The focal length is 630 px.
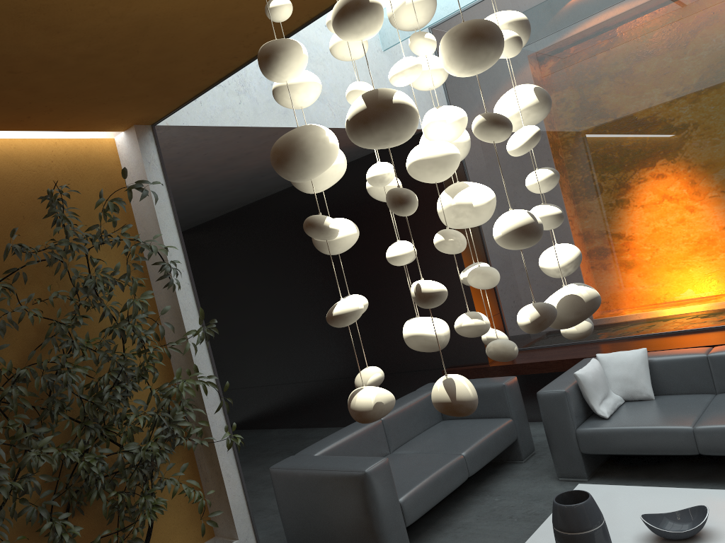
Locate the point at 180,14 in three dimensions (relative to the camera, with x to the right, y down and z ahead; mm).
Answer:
(-741, -1050, 2561)

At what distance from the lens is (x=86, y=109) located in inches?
132

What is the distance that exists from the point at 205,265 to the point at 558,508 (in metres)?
6.80

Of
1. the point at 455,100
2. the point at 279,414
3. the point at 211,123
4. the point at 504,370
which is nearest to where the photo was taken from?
the point at 211,123

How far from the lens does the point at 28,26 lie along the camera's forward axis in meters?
2.36

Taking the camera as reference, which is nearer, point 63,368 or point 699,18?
point 63,368

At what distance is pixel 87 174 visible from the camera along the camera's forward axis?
379 cm

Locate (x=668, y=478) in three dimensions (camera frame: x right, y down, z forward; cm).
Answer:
(199, 135, 410)

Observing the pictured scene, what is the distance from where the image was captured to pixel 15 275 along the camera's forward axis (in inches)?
128

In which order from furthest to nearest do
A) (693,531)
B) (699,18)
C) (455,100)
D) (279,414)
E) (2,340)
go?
(279,414) → (455,100) → (699,18) → (2,340) → (693,531)

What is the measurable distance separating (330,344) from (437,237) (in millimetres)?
6275

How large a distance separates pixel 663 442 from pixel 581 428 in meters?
0.54

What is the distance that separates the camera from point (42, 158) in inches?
142

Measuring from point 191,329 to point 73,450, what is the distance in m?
0.97

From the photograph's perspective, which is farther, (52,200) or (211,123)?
(211,123)

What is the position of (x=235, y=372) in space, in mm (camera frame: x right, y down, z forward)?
(-1802, 1440, 8901)

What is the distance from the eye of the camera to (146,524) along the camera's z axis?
3664mm

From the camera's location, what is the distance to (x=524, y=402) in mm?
6019

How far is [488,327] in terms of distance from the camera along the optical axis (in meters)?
1.40

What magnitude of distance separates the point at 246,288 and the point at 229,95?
14.2ft

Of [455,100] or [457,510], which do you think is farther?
[455,100]

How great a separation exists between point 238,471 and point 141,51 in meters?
2.49

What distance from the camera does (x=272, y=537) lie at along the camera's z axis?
4770mm
